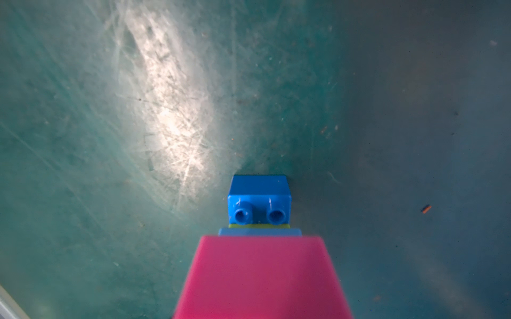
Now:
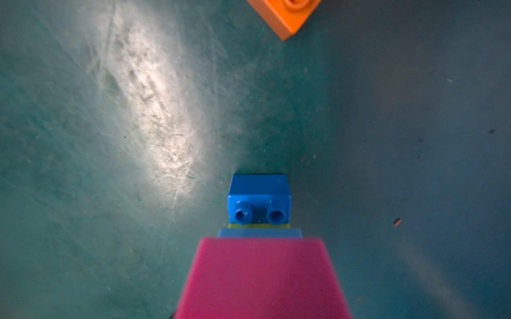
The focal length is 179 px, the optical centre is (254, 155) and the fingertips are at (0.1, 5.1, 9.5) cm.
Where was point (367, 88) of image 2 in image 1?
[398, 50]
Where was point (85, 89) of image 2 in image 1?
[103, 46]
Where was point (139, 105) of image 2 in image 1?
[155, 64]
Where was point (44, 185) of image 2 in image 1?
[59, 148]
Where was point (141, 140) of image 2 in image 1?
[155, 103]
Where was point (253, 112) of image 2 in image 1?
[271, 74]
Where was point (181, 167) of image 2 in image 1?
[194, 134]
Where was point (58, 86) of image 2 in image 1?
[78, 43]
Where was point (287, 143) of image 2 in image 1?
[307, 112]
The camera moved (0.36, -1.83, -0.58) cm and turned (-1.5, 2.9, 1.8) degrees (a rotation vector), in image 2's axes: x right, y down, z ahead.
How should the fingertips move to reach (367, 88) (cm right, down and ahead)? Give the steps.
Match in image 1: (398, 50)
Lens distortion: small
Corrected for the turn = (398, 50) rotated by (1.5, -2.9, -1.8) degrees = (382, 43)
Shift in y = 43 - 88 = -45 px
Pixels from centre = 43 - 155 = -112 px
Depth = (focal length * move down - pixels from centre * move ahead) / shift = (179 * (-1.83) - (-112) * (-0.58)) / (-45) = (-327.57 - 64.96) / (-45) = -392.53 / (-45) = 8.7 cm
Right of the camera ≈ 5.6 cm
Down from the camera ≈ -3.1 cm
From the fingertips = (right, down, depth) - fingertips = (5.6, -3.1, 8.7) - (0.1, 5.1, 9.5) = (5.5, -8.2, -0.8) cm
Between the fingers? no
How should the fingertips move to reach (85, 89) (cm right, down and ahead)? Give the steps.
Match in image 1: (103, 46)
Lens distortion: small
Corrected for the turn = (103, 46) rotated by (1.5, -2.9, -1.8) degrees = (80, 39)
Shift in y = 39 - 89 = -50 px
Pixels from centre = 39 - 155 = -116 px
Depth = (focal length * move down - pixels from centre * move ahead) / shift = (179 * (-1.83) - (-116) * (-0.58)) / (-50) = (-327.57 - 67.28) / (-50) = -394.85 / (-50) = 7.9 cm
Right of the camera ≈ -7.5 cm
Down from the camera ≈ -2.7 cm
From the fingertips = (right, down, depth) - fingertips = (-7.5, -2.7, 7.9) - (0.1, 5.1, 9.5) = (-7.6, -7.8, -1.6) cm
Between the fingers? no
